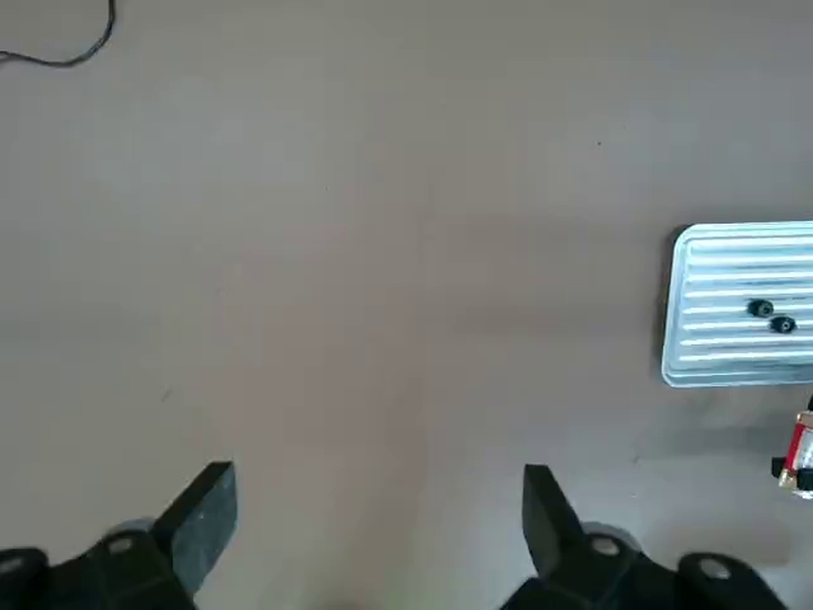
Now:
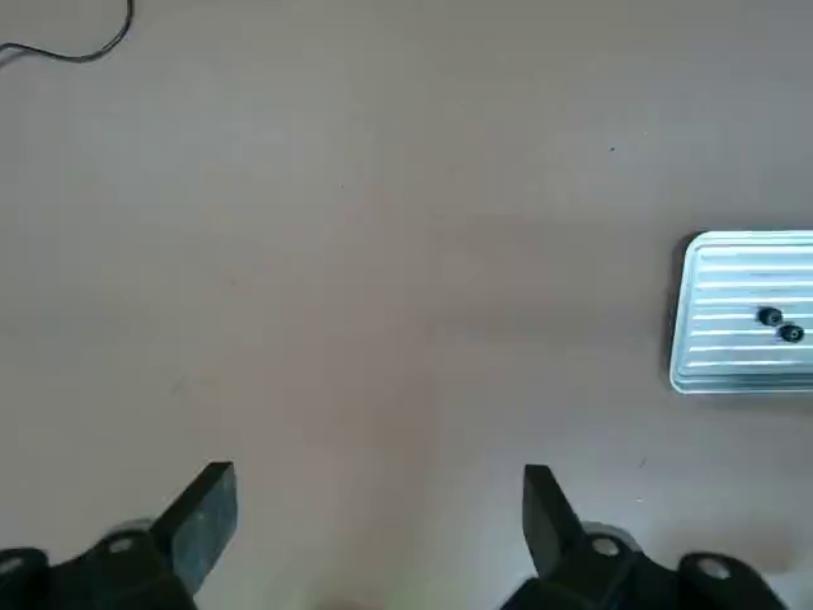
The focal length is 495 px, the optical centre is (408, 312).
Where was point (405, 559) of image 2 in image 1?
[401, 560]
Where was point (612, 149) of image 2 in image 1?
[599, 144]
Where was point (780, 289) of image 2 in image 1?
[770, 281]
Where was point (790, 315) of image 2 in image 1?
[781, 307]
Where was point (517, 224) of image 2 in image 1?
[505, 221]
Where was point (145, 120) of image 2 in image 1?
[131, 123]
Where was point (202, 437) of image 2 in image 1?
[194, 441]
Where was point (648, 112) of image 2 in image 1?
[633, 106]
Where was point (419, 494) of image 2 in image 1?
[414, 495]
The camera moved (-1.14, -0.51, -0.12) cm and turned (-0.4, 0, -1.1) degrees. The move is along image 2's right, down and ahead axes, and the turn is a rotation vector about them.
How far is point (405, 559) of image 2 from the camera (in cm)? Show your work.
Match in image 1: (401, 560)
Lens distortion: small
With the camera's turn undone = (401, 560) rotated by (0.4, 0, 1.1) degrees = (396, 556)
Shift in x = 396 - 405 = -9 px, too small to triangulate
Depth: about 66.6 cm
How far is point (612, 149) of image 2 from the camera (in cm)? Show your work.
Match in image 1: (599, 144)
Lens distortion: small
With the camera's turn undone = (599, 144) rotated by (0.4, 0, 1.1) degrees = (603, 144)
Shift in x = 603 - 612 = -9 px, too small to triangulate
Depth: about 54.3 cm
